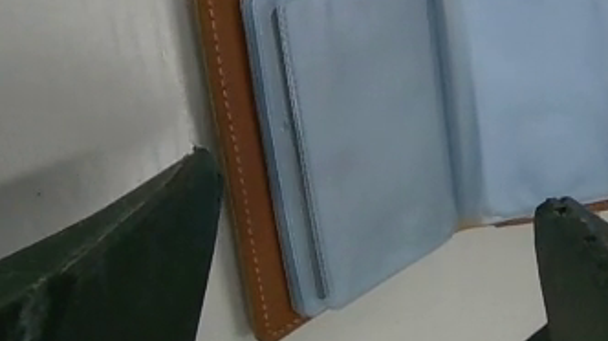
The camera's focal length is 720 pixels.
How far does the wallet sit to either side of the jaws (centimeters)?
It's 1.1 centimetres to the right.
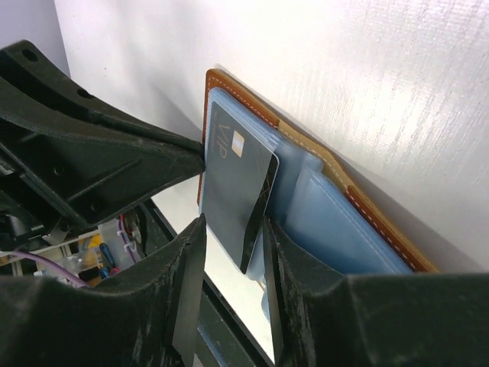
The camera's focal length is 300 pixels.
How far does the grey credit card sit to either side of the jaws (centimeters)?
It's 0.4 centimetres to the right.
